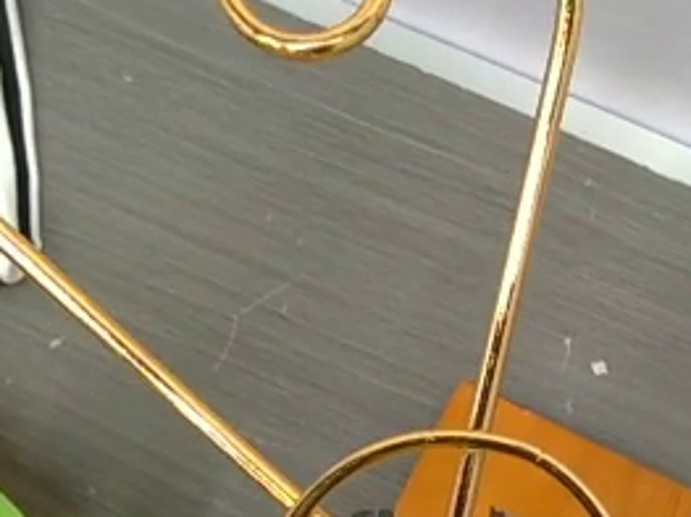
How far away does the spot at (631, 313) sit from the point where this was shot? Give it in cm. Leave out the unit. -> 48.6
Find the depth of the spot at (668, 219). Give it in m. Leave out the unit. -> 0.503
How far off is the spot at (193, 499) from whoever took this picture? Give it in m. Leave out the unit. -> 0.475
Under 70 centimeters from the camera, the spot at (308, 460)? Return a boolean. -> true
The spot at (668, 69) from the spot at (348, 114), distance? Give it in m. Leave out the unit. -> 0.160
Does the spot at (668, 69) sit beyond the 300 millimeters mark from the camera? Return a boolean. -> true
